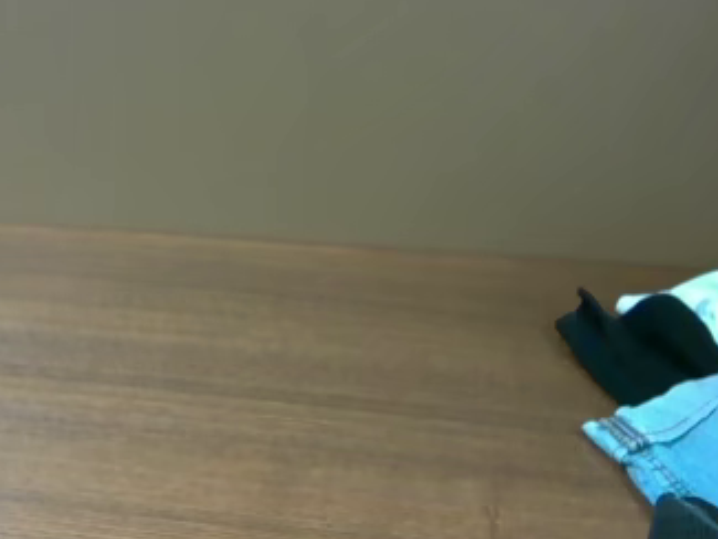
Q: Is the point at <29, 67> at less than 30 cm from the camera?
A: Nope
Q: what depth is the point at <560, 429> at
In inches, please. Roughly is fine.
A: The point at <560, 429> sits 17 in from the camera.
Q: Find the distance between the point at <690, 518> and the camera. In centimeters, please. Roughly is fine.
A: In camera coordinates, the point at <690, 518> has a depth of 9 cm.
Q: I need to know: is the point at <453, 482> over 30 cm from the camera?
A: Yep
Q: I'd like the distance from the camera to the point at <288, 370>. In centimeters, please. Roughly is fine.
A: The point at <288, 370> appears at a camera distance of 46 cm.
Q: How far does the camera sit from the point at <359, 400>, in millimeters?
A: The estimated depth of the point at <359, 400> from the camera is 440 mm.
